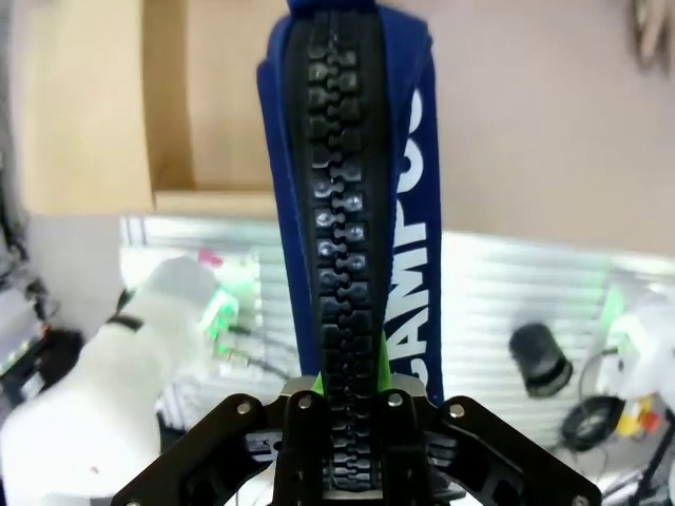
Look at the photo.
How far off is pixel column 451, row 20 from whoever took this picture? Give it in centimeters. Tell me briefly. Relative to the camera, pixel column 451, row 20 sits at a depth of 30.0 centimeters.
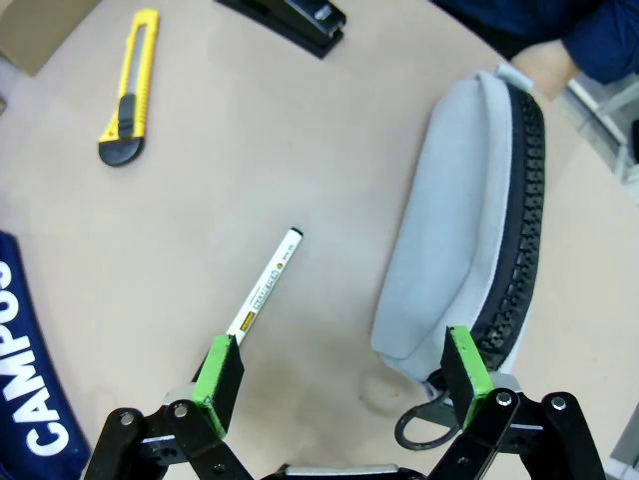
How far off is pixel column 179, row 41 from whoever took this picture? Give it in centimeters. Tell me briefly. Relative to the camera, pixel column 179, row 41 sits at a depth of 25.2 centimeters.
